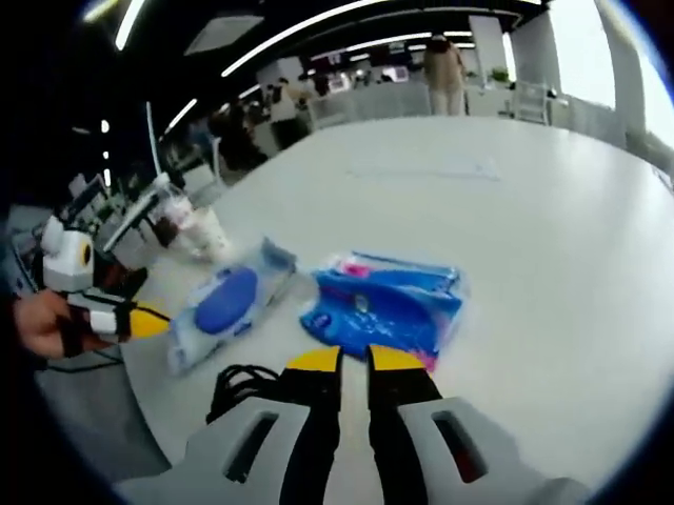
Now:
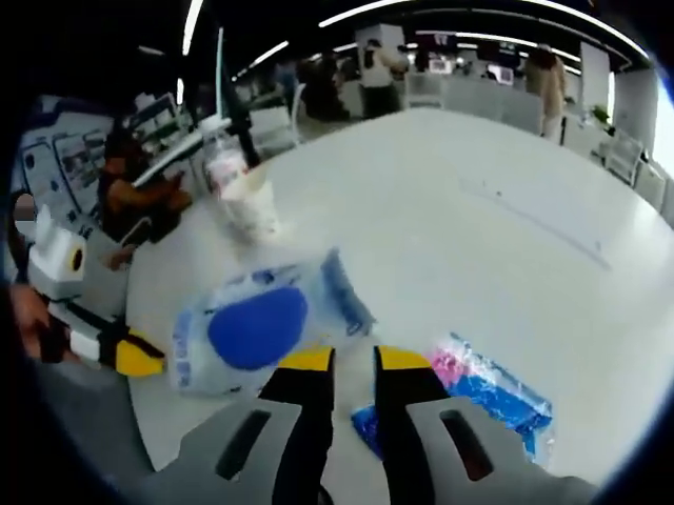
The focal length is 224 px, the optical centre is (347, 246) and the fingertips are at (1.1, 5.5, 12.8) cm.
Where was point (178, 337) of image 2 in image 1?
[172, 332]
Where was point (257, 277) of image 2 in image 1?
[220, 275]
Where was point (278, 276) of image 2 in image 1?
[233, 268]
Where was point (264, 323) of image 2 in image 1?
[231, 296]
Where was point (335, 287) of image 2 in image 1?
[272, 256]
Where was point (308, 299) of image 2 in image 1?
[256, 271]
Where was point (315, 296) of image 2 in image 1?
[260, 268]
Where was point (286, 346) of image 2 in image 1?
[249, 302]
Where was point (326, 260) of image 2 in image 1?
[262, 245]
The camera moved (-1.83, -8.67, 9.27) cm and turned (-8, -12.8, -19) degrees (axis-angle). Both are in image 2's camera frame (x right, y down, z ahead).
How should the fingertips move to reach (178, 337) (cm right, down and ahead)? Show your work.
Match in image 1: (172, 332)
Lens distortion: too large to triangulate
Depth by eye: about 16.9 cm
Right of the camera: about -17.7 cm
Down from the camera: about 9.5 cm
Offset = (right, down, depth) - fingertips = (-17.7, 9.5, 16.9) - (1.1, 5.5, 12.8) = (-18.8, 4.0, 4.1) cm
Would the fingertips close on that exact spot? no
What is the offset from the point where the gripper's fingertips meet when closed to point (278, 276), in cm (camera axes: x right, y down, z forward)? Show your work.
Match in image 1: (233, 268)
Lens distortion: small
Corrected for the turn = (233, 268) rotated by (8, 12.8, 19) degrees = (293, 209)
Disparity in y = 209 - 276 = -67 px
Pixels from centre = 209 - 246 = -37 px
Depth = (focal length * move down - pixels from centre * move ahead) / disparity = (224 * (-8.67) - (-37) * 9.27) / (-67) = (-1942.08 - (-342.99)) / (-67) = -1599.09 / (-67) = 23.9 cm
Right of the camera: about -7.7 cm
Down from the camera: about 3.3 cm
Offset = (right, down, depth) - fingertips = (-7.7, 3.3, 23.9) - (1.1, 5.5, 12.8) = (-8.8, -2.2, 11.1) cm
Would the fingertips close on that exact spot? no
